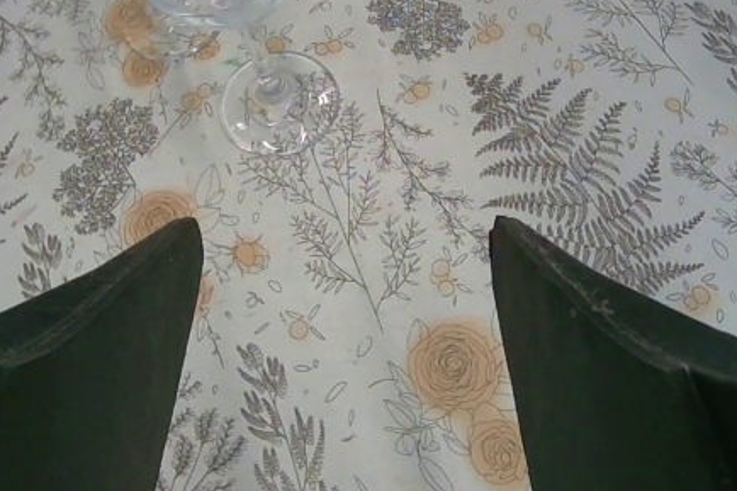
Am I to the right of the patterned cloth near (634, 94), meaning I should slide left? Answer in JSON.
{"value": false}
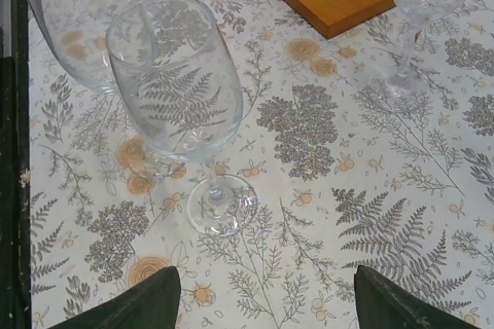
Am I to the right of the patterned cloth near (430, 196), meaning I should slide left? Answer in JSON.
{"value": false}
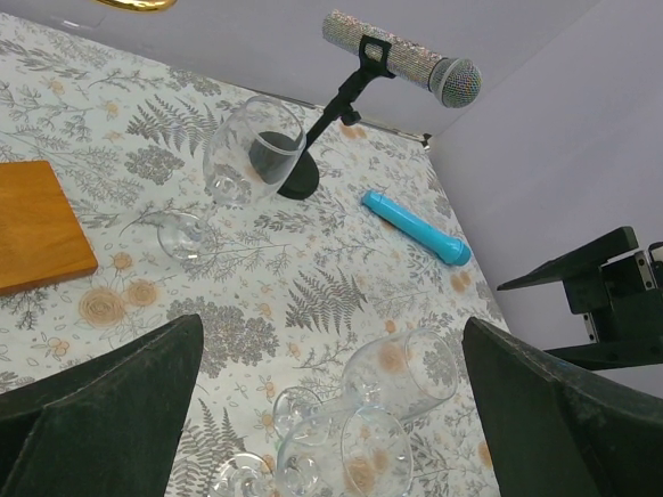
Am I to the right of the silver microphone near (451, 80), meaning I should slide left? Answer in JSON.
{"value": false}
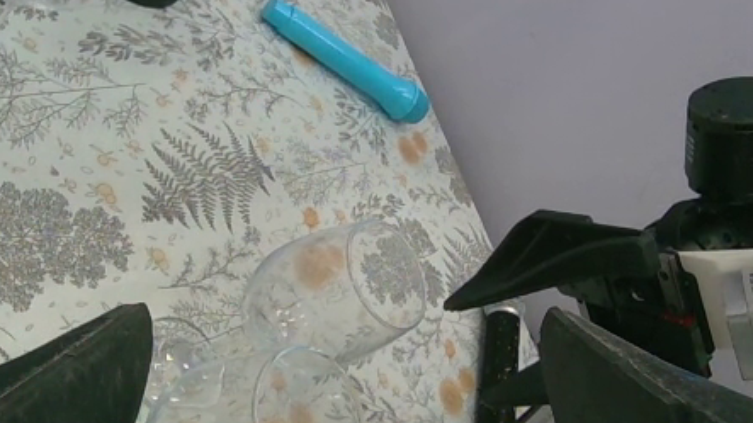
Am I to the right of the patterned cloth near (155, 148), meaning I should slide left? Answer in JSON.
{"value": true}
